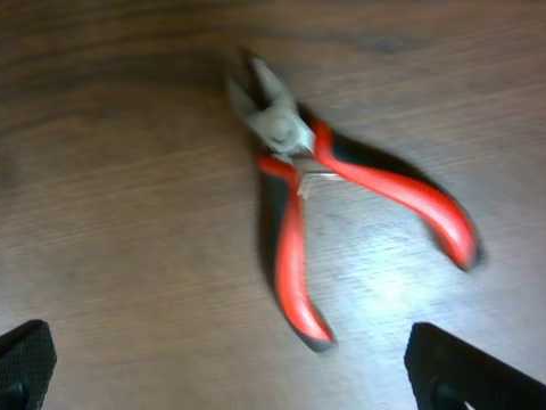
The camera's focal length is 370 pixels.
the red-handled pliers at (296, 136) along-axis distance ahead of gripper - 1.6 in
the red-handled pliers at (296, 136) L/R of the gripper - right
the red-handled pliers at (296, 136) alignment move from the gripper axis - right 0.8 in, then up 1.7 in
